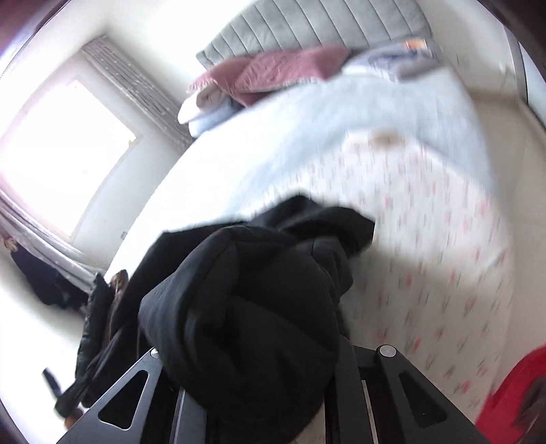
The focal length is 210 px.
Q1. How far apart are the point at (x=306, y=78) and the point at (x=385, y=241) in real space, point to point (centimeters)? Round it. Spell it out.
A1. ninety-one centimetres

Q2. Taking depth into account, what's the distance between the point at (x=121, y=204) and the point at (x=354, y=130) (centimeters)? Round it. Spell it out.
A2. two hundred thirty-three centimetres

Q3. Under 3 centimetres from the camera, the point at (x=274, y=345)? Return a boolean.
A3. false

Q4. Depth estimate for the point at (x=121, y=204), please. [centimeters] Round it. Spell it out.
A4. one hundred eighty-three centimetres

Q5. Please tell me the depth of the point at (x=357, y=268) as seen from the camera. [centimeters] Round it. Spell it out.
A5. twenty-five centimetres

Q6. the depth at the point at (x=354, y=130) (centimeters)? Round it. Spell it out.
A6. forty centimetres

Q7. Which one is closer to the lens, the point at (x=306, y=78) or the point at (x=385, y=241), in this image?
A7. the point at (x=385, y=241)

